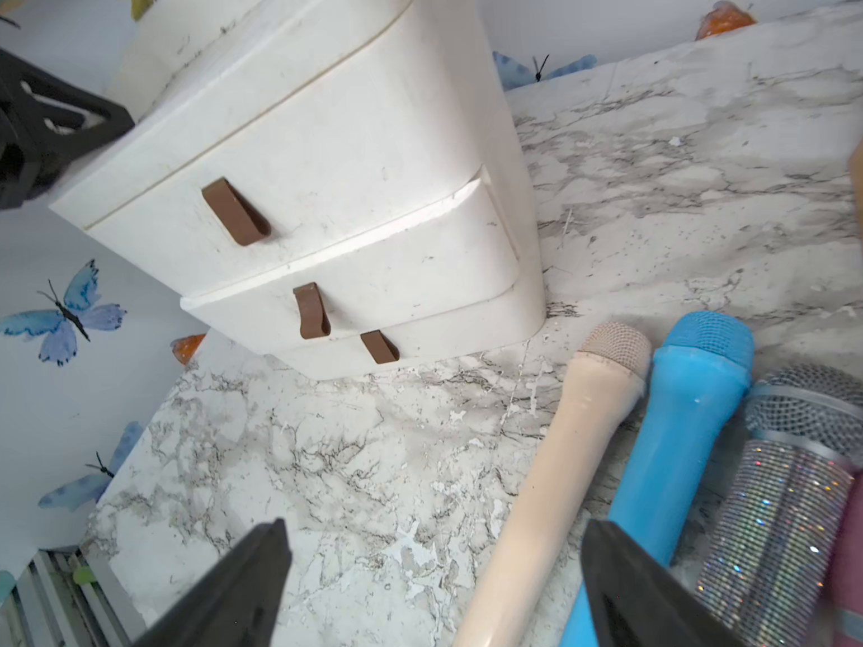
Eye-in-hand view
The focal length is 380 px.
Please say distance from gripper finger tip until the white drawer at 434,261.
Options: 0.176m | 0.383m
0.176m
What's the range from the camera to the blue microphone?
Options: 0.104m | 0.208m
0.208m
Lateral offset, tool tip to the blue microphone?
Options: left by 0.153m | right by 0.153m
right by 0.153m
